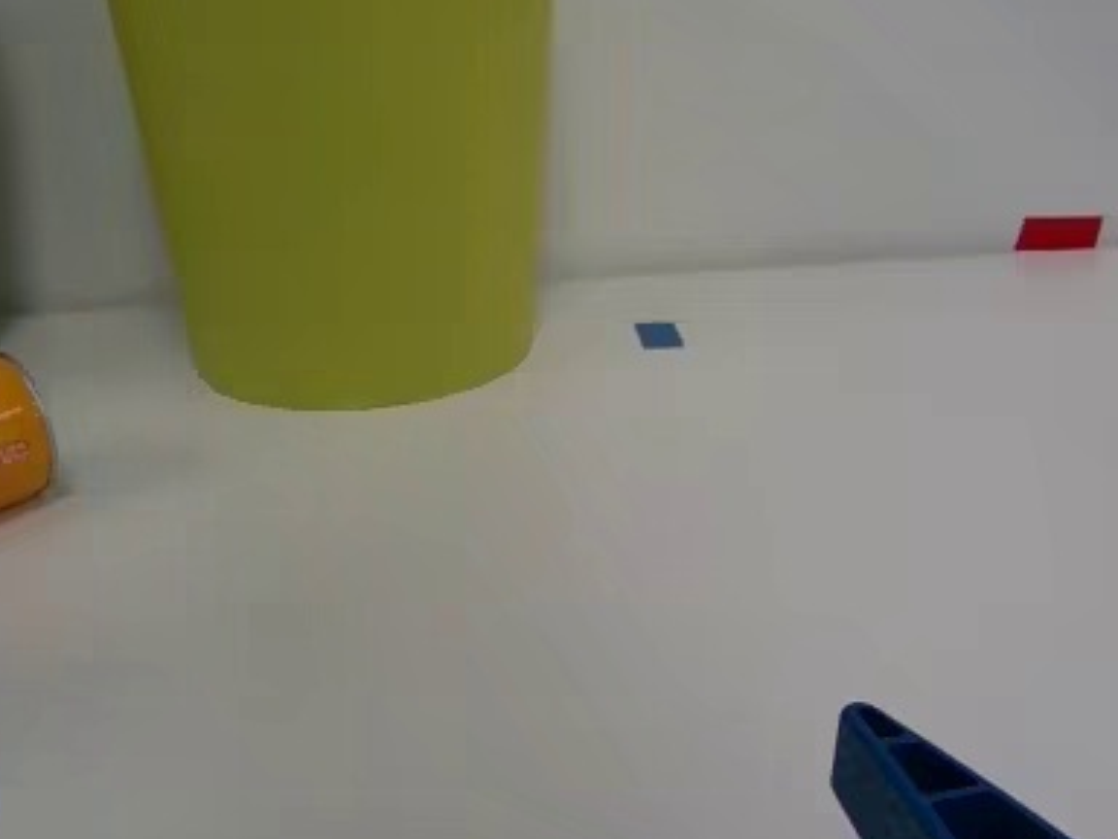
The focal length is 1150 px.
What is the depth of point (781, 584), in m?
0.326
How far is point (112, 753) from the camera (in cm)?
27.5
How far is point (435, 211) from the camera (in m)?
0.443
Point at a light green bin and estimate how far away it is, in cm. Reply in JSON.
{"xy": [339, 56], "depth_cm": 40.8}
